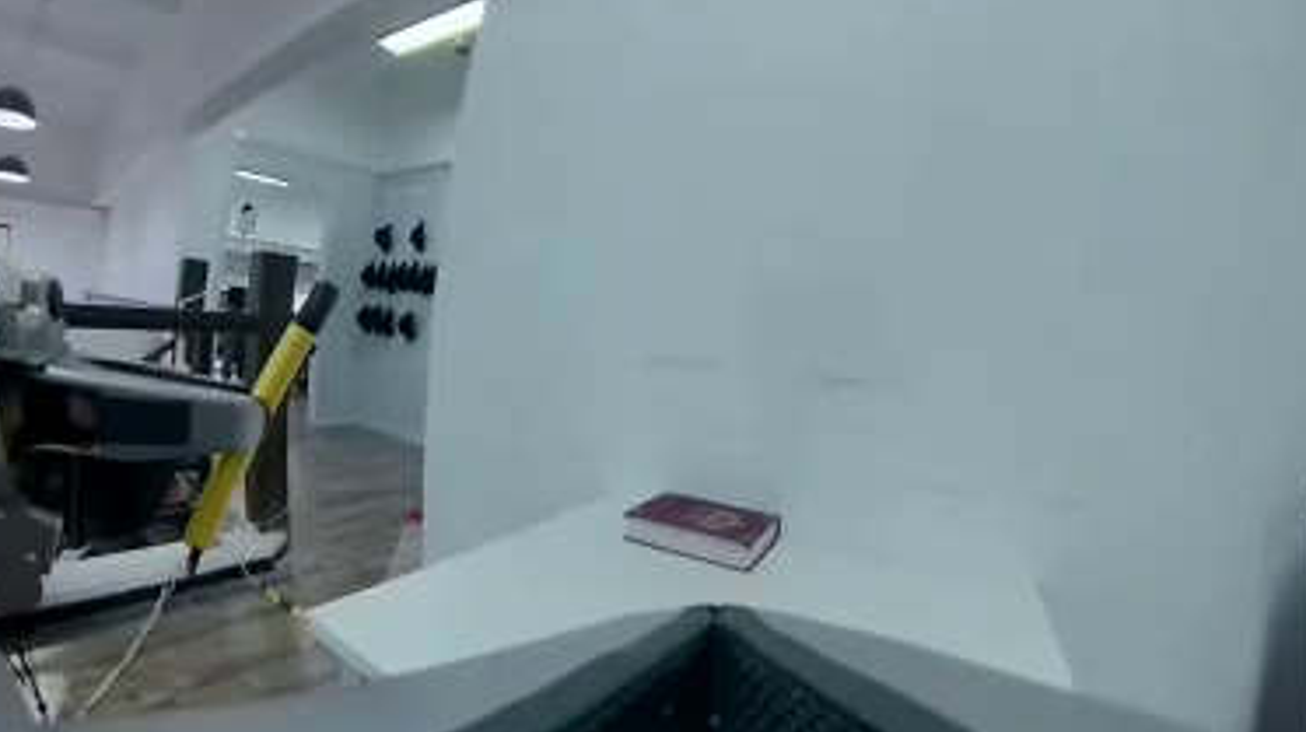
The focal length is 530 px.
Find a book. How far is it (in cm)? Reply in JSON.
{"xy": [695, 527], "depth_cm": 81.3}
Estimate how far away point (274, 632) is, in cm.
139.4
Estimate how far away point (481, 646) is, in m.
0.50
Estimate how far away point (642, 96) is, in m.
1.04
